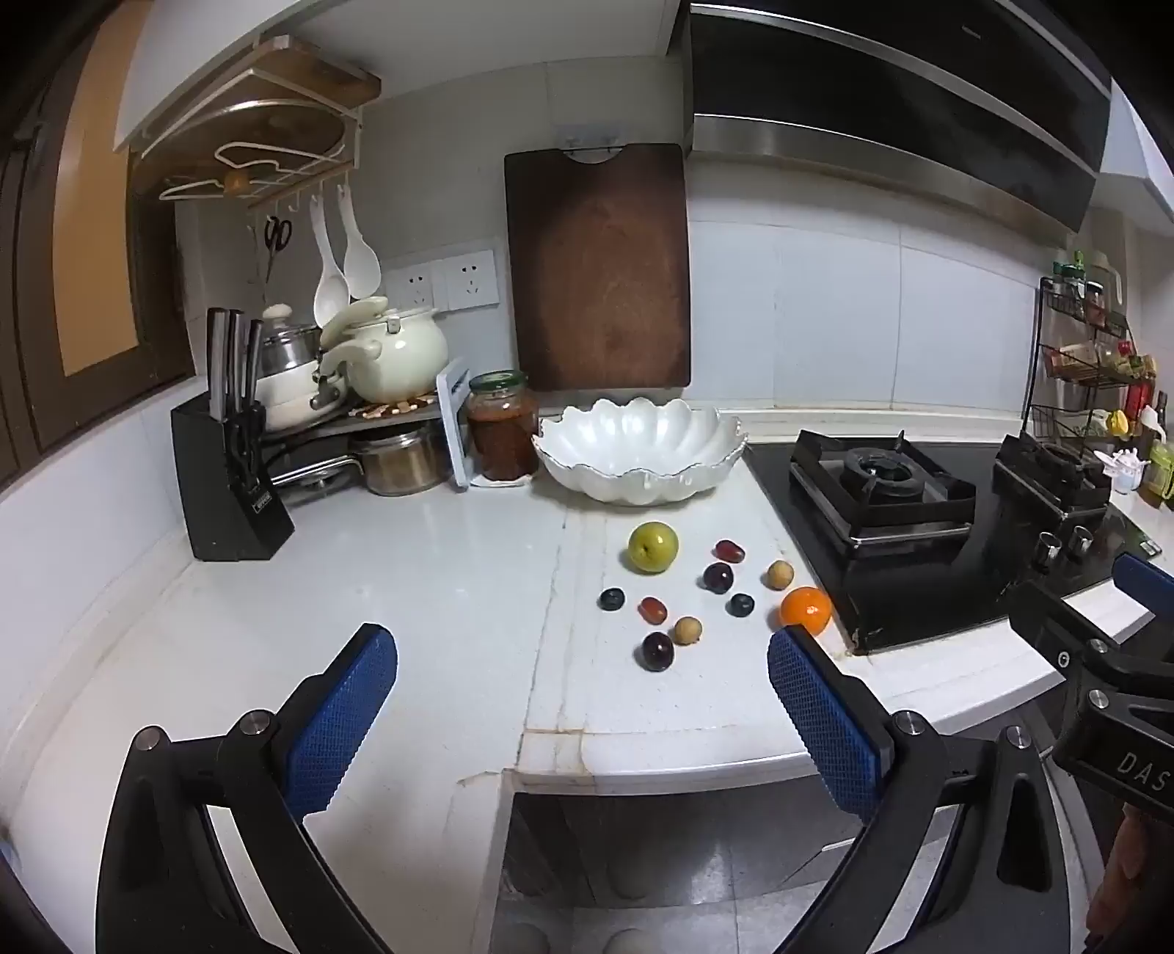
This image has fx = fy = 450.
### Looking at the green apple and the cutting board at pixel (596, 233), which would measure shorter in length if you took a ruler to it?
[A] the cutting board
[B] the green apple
[B] the green apple

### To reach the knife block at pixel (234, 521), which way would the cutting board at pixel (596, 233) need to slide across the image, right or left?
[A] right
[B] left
[B] left

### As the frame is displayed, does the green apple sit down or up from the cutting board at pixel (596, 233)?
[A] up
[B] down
[B] down

